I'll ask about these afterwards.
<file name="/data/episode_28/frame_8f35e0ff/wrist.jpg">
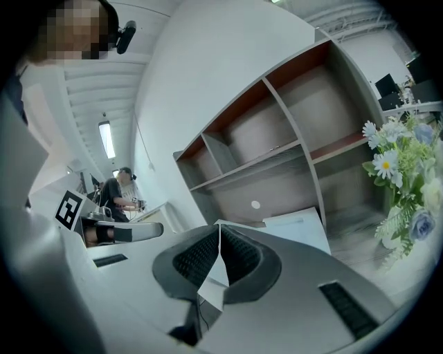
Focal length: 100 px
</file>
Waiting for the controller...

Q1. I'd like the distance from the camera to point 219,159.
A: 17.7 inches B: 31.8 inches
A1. A

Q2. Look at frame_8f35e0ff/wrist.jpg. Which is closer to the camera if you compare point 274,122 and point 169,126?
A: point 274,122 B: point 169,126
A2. A

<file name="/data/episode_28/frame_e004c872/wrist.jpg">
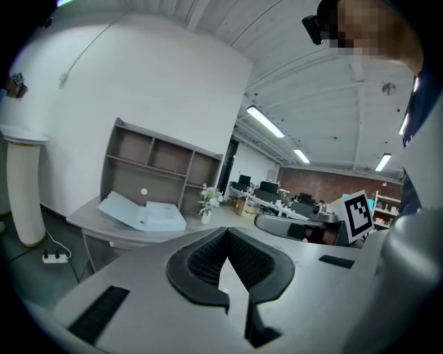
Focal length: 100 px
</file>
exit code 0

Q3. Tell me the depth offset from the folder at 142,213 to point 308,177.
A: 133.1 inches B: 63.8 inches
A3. A

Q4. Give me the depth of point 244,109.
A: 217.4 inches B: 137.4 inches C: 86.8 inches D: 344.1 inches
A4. C

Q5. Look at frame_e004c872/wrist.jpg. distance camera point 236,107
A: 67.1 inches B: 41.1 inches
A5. B

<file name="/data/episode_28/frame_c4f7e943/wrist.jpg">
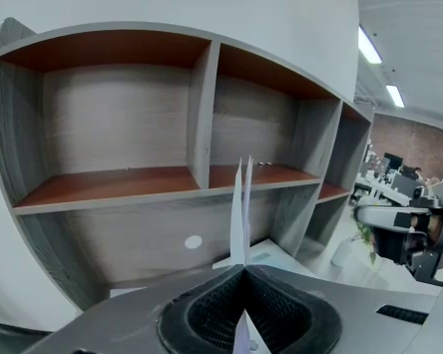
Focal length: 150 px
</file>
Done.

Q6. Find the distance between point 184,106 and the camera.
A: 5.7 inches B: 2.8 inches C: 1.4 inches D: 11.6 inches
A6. D

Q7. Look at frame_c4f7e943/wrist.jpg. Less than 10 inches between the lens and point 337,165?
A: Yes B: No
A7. B

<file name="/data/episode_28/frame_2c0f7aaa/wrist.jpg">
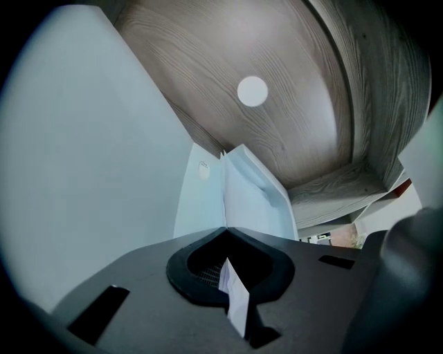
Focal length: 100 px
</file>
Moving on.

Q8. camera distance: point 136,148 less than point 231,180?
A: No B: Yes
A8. B

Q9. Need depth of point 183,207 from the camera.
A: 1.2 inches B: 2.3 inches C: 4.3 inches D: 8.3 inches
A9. C

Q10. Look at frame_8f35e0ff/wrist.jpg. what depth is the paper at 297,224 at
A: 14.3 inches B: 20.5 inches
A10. A

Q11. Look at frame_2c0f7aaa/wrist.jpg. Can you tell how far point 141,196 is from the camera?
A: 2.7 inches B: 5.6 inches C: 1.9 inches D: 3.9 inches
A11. A

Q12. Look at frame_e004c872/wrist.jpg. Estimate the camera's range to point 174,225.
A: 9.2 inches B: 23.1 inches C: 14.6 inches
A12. B

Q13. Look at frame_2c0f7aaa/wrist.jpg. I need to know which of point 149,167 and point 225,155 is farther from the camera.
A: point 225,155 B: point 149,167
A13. A

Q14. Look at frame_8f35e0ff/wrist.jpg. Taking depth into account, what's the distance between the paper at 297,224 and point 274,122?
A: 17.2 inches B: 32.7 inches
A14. A

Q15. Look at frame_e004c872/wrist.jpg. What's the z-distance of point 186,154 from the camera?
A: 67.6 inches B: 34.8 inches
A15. B

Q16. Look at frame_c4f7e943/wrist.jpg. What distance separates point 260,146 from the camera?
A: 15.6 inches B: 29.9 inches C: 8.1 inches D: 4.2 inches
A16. A

